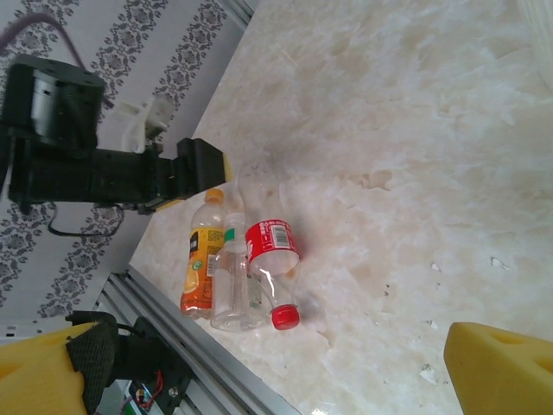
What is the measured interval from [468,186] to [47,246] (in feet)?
2.49

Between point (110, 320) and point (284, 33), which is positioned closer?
point (110, 320)

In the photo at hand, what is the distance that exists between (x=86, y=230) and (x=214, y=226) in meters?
0.39

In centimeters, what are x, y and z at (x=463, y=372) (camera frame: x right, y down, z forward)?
(4.8, 4.1, 8.6)

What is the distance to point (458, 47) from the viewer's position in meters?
0.41

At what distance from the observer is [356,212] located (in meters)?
0.41

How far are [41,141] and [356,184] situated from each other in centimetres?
33.2

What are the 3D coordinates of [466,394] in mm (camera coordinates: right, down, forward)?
(48, 46, 85)

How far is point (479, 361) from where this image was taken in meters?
0.08

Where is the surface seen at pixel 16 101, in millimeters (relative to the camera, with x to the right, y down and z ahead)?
(-207, -87, 267)

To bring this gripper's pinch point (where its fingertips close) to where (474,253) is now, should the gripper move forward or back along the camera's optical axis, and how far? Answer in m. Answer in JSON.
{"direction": "forward", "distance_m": 0.216}

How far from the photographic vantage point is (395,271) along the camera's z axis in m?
0.35

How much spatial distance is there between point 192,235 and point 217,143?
0.844ft

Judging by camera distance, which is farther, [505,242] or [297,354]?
[297,354]

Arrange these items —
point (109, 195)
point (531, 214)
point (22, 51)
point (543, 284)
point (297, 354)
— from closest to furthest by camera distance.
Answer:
point (543, 284) → point (531, 214) → point (109, 195) → point (297, 354) → point (22, 51)

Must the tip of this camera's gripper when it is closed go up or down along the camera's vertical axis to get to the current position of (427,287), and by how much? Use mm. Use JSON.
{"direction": "down", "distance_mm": 38}

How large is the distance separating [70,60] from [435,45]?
2.161 feet

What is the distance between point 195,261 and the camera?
486 millimetres

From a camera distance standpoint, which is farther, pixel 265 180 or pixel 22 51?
pixel 22 51

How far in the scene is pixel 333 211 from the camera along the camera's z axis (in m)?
0.44

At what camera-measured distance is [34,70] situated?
264 millimetres

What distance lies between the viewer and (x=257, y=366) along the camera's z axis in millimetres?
418

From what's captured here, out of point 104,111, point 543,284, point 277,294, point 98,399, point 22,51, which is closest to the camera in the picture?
point 98,399

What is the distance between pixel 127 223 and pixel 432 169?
673 mm

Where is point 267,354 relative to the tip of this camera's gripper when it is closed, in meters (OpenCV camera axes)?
(-0.012, 0.140, 0.323)

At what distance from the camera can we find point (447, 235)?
1.091 feet

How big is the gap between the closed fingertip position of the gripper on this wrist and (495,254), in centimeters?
28.2
